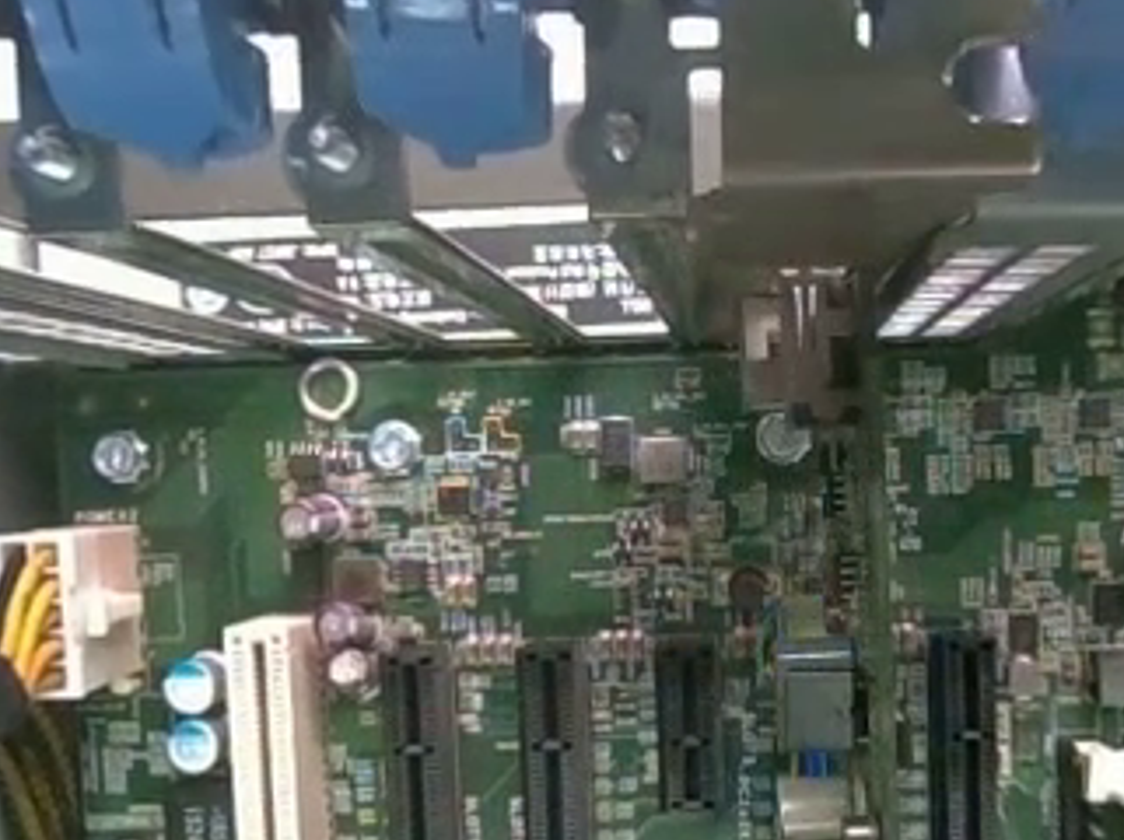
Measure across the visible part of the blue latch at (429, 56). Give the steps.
Real span ≈ 1.2 cm
Opposite edges: (352, 64), (543, 45)
Span in the image = √((543 - 352)² + (64 - 45)²) = 192 px
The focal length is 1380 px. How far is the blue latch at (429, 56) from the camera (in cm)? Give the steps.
Depth = focal length · real span / span in the image = 1380 · 1.2 / 192 = 8.6 cm
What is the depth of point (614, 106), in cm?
9.7
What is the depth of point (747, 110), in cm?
9.4
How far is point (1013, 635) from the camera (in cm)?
20.9
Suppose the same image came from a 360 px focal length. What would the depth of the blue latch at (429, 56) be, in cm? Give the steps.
Depth = focal length · real span / span in the image = 360 · 1.2 / 192 = 2.2 cm
